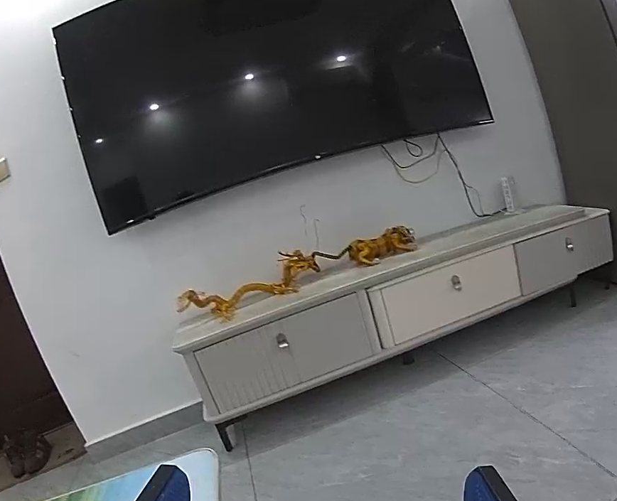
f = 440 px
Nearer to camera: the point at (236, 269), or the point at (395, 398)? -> the point at (395, 398)
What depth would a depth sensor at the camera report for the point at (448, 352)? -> 5.1 ft
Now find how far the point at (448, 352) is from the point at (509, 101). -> 3.9 ft
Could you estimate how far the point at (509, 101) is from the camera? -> 5.9 ft
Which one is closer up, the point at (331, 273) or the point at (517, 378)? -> the point at (517, 378)
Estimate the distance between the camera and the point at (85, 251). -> 4.9 ft
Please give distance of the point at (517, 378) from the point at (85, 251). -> 5.2 ft
